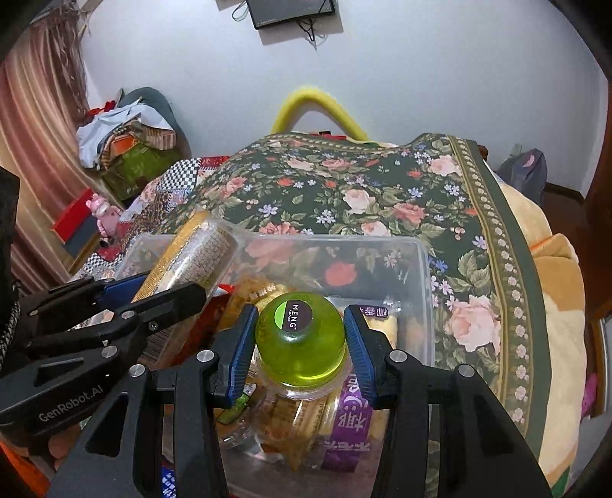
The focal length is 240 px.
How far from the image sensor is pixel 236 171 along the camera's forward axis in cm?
39.7

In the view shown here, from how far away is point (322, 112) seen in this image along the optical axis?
3.622ft

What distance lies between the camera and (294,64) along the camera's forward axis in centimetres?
91.5

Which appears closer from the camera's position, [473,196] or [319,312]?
[319,312]

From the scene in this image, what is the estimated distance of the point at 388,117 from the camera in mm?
1035

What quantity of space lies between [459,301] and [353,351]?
0.144 m

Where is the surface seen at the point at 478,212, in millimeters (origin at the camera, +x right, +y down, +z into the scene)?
(228, -54, 235)

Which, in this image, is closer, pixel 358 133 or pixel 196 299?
pixel 196 299

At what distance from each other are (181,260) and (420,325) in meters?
0.137

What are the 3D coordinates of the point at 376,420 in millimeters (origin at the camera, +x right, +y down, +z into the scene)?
(47, 100, 112)

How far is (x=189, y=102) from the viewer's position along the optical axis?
1152 mm

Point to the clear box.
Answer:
[420, 276]

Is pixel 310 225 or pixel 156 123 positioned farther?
pixel 156 123

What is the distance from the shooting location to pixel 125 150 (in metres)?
1.028

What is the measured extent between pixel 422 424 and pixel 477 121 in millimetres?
1455

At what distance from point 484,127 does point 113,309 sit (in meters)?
1.553

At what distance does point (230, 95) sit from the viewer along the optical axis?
1.104 metres

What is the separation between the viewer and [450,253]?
0.209m
